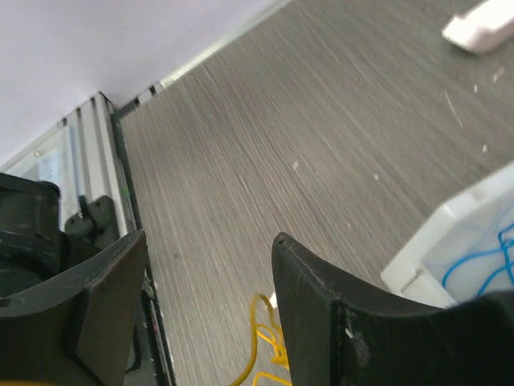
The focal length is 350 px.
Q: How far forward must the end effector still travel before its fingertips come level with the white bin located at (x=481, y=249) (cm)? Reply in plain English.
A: To be level with the white bin located at (x=481, y=249), the gripper must still advance 3.1 cm.
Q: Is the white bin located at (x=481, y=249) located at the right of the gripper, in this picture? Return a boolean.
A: True
